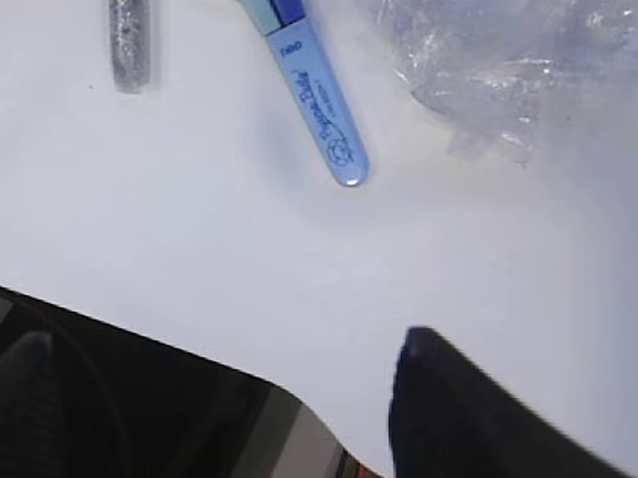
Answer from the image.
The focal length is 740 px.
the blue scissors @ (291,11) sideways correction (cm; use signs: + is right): +3.1
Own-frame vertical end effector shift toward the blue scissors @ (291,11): up
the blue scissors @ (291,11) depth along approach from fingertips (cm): 19.0
